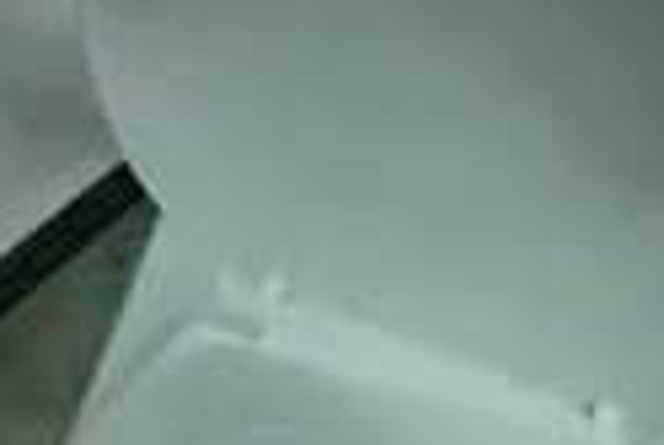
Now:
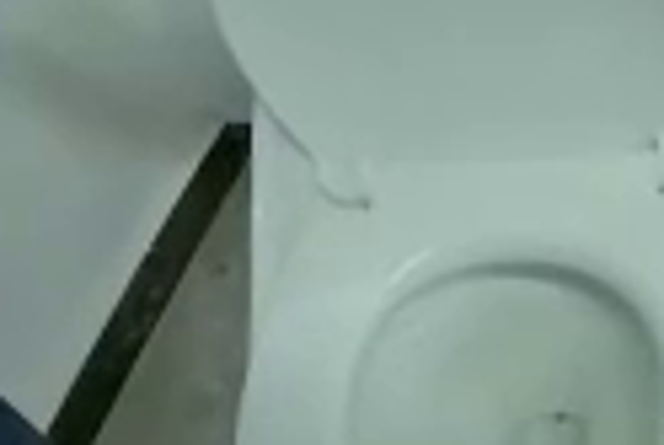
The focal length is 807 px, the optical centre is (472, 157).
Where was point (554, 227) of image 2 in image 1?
[448, 442]
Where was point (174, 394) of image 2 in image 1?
[18, 367]
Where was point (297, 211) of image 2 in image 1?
[169, 322]
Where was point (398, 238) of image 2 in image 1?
[273, 392]
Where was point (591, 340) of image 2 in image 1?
out of view
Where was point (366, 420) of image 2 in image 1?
out of view
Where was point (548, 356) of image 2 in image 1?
out of view
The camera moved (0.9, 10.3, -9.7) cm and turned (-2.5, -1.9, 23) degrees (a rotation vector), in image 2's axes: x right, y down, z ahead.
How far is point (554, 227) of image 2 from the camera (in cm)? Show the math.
Match in image 1: (448, 442)
Lens distortion: too large to triangulate
Depth: about 59.2 cm
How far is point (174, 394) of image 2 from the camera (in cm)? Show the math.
Match in image 1: (18, 367)
Lens distortion: too large to triangulate
Depth: about 112.0 cm
